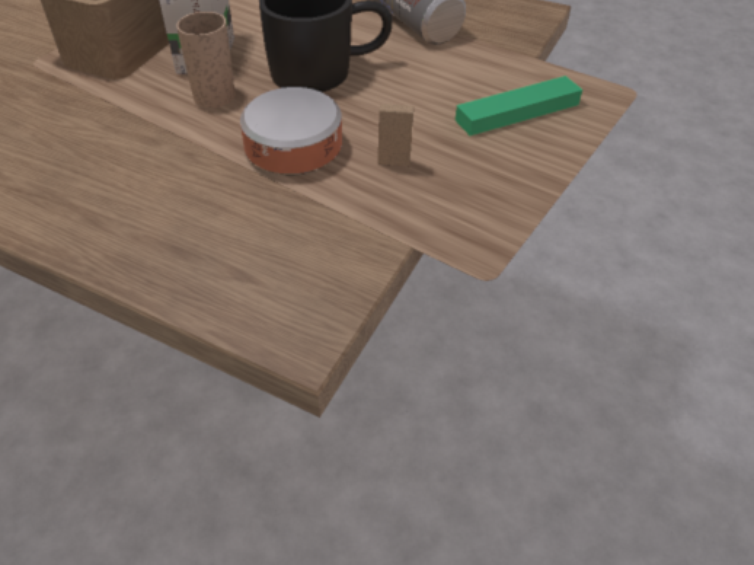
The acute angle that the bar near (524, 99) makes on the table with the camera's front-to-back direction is 64°.
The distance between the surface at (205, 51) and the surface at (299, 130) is 12 cm.
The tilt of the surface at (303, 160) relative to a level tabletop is 90°.
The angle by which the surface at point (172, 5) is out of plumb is 0°.
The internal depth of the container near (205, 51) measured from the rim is 7 cm.
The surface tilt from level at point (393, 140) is 90°.
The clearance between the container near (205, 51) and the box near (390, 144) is 16 cm.
